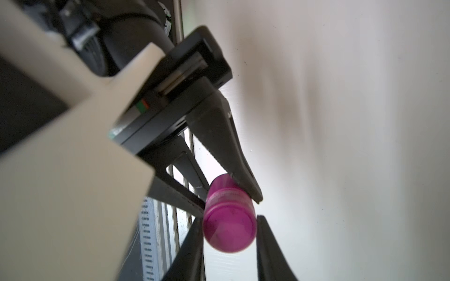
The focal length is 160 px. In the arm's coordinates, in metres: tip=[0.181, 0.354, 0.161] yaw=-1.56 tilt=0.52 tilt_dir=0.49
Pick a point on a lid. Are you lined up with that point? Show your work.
Lid: pixel (229, 230)
Going straight down, the gripper lands at: (227, 228)
Error right in the picture: about 0.002 m
Error up in the picture: about 0.001 m
Picture right, in the arm's axes = (cos(yaw), sin(yaw)) = (cos(-1.56), sin(-1.56)) = (0.011, -1.000)
Picture up, in the arm's axes = (-sin(yaw), cos(yaw)) = (1.000, 0.011)
Move = error right * picture right + error up * picture up = 0.002 * (0.011, -1.000) + 0.001 * (1.000, 0.011) = (0.001, -0.002) m
New position = tip + move = (0.181, 0.354) + (0.001, -0.002) = (0.182, 0.352) m
Distance to move = sqrt(0.001^2 + (-0.002)^2) = 0.002 m
Lined up (within 0.02 m)? 0.002 < 0.02, so yes
